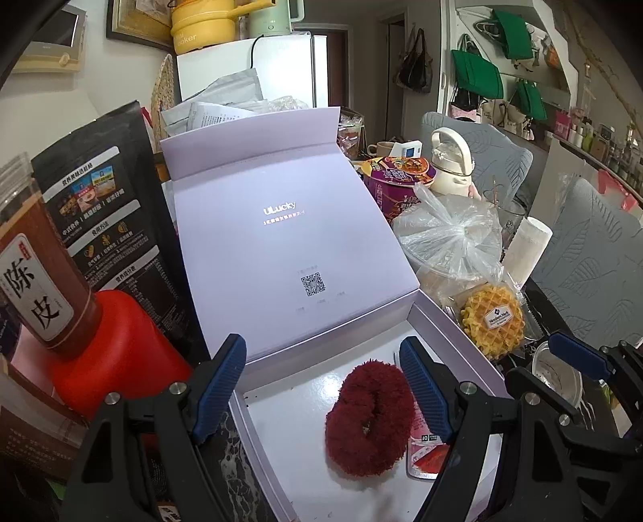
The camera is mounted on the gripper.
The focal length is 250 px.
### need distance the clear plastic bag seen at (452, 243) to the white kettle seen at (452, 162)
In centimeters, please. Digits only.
20.8

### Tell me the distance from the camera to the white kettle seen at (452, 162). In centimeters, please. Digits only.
35.6

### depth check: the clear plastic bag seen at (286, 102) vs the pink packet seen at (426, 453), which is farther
clear plastic bag

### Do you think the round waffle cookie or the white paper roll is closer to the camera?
round waffle cookie

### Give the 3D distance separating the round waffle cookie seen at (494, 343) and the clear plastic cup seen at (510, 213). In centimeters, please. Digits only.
20.1

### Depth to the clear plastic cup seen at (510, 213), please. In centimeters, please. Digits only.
28.3

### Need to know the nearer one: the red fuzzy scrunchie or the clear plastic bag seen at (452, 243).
red fuzzy scrunchie

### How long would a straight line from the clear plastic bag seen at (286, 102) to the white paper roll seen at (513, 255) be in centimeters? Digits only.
55.4

